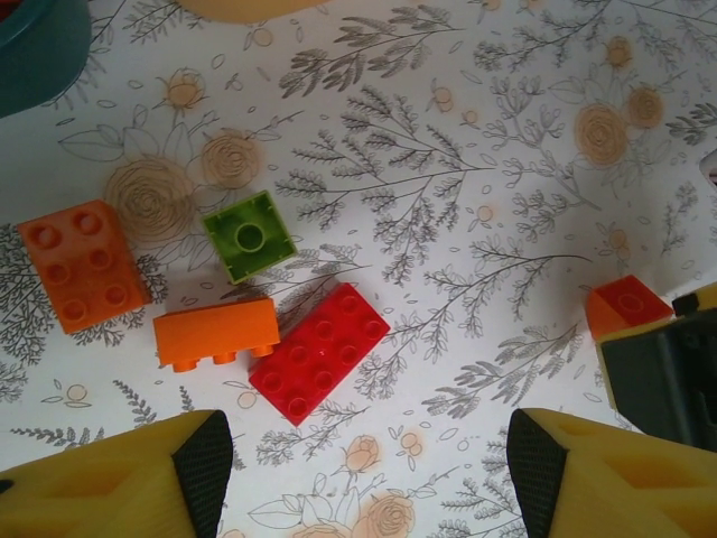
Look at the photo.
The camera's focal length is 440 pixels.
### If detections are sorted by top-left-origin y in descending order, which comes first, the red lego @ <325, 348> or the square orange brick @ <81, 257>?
the red lego

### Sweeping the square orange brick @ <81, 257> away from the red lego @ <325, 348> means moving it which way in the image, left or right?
left

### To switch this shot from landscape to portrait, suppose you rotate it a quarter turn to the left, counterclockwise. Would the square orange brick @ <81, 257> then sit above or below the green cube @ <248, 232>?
below

